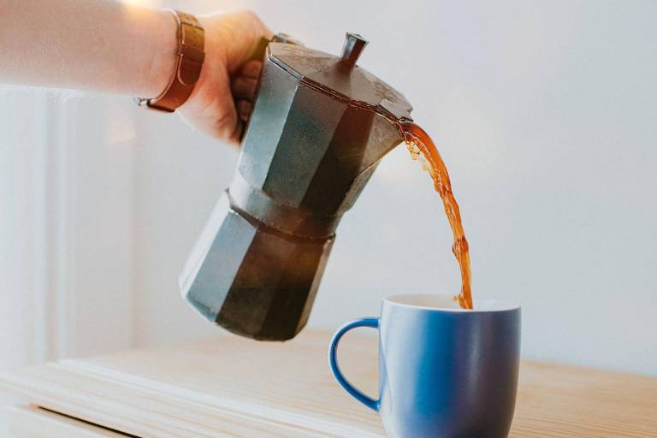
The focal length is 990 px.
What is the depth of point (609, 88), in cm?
77.4
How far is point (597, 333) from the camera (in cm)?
78.9
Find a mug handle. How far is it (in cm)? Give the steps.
Location: (336, 366)
Edges: (347, 322), (354, 398)
Size in the image = √((354 - 347)² + (398 - 322)²) = 76 px
Physical size ≈ 4.4 cm
Depth = focal length × physical size / size in the image = 990 × 4.4 / 76 = 57.3 cm
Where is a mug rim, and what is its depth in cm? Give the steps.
Location: (428, 307)
Edges: (381, 300), (518, 309)
Size in the image = √((518 - 381)² + (309 - 300)²) = 137 px
Physical size ≈ 8.1 cm
Depth = focal length × physical size / size in the image = 990 × 8.1 / 137 = 58.5 cm
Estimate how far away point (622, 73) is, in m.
0.768
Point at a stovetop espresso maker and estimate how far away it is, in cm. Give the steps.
Location: (290, 187)
Edges: (231, 331), (357, 36)
Size in the image = √((357 - 231)² + (331 - 36)²) = 321 px
Physical size ≈ 20.4 cm
Depth = focal length × physical size / size in the image = 990 × 20.4 / 321 = 62.9 cm
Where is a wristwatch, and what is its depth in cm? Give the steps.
Location: (182, 66)
Edges: (165, 111), (197, 20)
Size in the image = √((197 - 165)² + (111 - 20)²) = 96 px
Physical size ≈ 6.8 cm
Depth = focal length × physical size / size in the image = 990 × 6.8 / 96 = 70.1 cm
